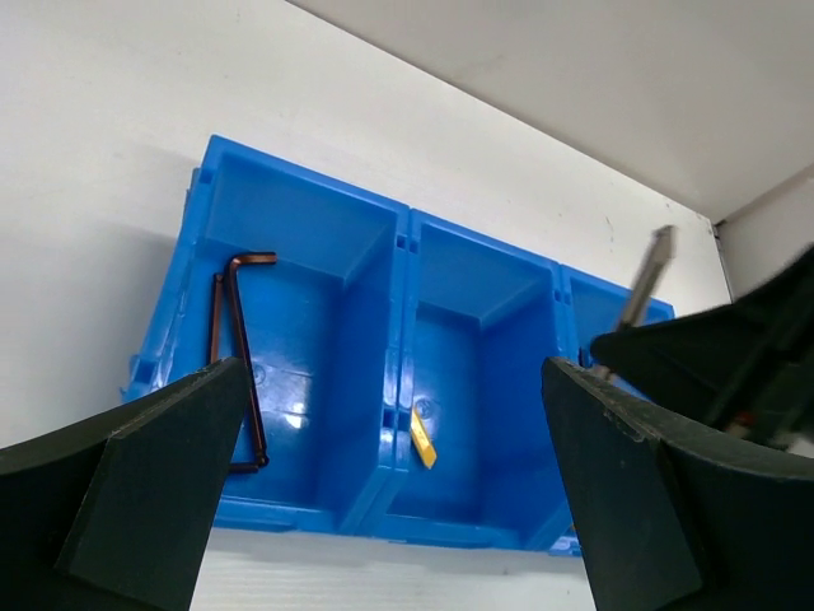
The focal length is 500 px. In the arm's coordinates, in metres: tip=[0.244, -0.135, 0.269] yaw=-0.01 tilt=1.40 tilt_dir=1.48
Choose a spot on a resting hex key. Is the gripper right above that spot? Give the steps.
Resting hex key: pixel (249, 257)
Where the gripper would land: (235, 490)
Gap right in the image ≈ -0.020 m (as if seen from straight overhead; perspective puts the point's pixel right of the landing spot)
Gap up in the image ≈ 0.184 m
Image right, in the arm's axes = (cos(yaw), sin(yaw)) = (cos(-0.01), sin(-0.01)) = (1.000, -0.010)
Image up, in the arm's axes = (-sin(yaw), cos(yaw)) = (0.010, 1.000)
Move = gap right × image right + gap up × image up = -0.020 × (1.000, -0.010) + 0.184 × (0.010, 1.000) = (-0.018, 0.184) m
Target = tip + move = (0.244, -0.135) + (-0.018, 0.184) = (0.226, 0.049) m
Distance to move = √((-0.018)² + 0.184²) = 0.185 m
Lined up (within 0.02 m)? 0.185 ≥ 0.02, so no
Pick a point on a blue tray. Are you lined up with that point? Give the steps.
Blue tray: pixel (323, 308)
Where the gripper would land: (235, 490)
Gap right in the image ≈ 0.050 m
Gap up in the image ≈ 0.158 m
Image right, in the arm's axes = (cos(yaw), sin(yaw)) = (cos(-0.01), sin(-0.01)) = (1.000, -0.010)
Image up, in the arm's axes = (-sin(yaw), cos(yaw)) = (0.010, 1.000)
Move = gap right × image right + gap up × image up = 0.050 × (1.000, -0.010) + 0.158 × (0.010, 1.000) = (0.052, 0.158) m
Target = tip + move = (0.244, -0.135) + (0.052, 0.158) = (0.296, 0.023) m
Distance to move = √(0.052² + 0.158²) = 0.166 m
Lined up (within 0.02 m)? 0.166 ≥ 0.02, so no
